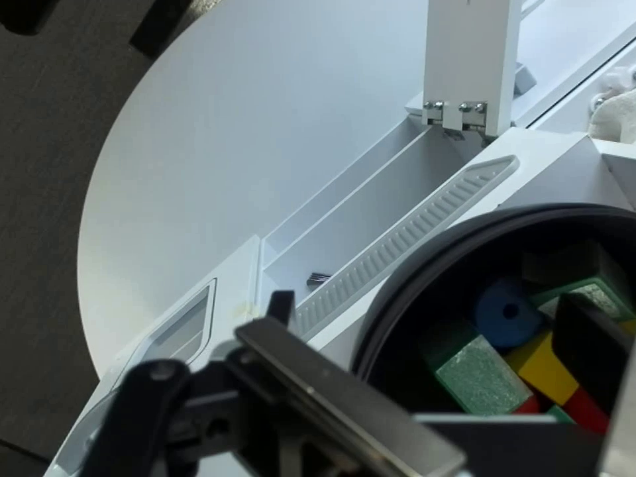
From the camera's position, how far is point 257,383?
10.2cm

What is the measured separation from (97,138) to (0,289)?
545mm

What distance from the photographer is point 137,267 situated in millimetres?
704

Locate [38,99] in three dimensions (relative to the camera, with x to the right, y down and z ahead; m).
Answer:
(-0.743, -0.370, 1.325)

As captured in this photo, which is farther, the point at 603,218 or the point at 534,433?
the point at 603,218

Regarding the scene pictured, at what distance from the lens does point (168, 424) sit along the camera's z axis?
0.296 feet

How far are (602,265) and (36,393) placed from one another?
5.807 ft

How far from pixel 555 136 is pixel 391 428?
23.4cm

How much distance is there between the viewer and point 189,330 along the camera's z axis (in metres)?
0.60

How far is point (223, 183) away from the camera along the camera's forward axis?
67.8cm

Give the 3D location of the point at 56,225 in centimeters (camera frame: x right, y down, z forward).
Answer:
(-74.9, -3.7, 142.5)

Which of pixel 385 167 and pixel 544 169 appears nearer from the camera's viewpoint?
pixel 544 169

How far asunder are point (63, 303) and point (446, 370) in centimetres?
154.2

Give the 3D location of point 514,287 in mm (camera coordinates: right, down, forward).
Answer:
(82, 21, 201)

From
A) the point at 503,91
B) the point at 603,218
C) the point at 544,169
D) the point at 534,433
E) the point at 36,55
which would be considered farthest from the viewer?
the point at 36,55

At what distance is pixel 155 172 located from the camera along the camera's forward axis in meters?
0.67

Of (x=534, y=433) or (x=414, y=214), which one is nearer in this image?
(x=534, y=433)

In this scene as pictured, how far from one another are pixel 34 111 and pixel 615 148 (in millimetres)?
1454

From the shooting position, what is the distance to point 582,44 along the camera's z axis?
344 millimetres

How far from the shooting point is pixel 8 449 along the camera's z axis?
161.1 centimetres

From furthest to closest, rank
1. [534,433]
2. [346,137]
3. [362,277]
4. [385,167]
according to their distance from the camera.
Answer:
1. [346,137]
2. [385,167]
3. [362,277]
4. [534,433]

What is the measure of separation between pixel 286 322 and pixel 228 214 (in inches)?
22.65

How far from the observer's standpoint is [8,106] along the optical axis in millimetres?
1326
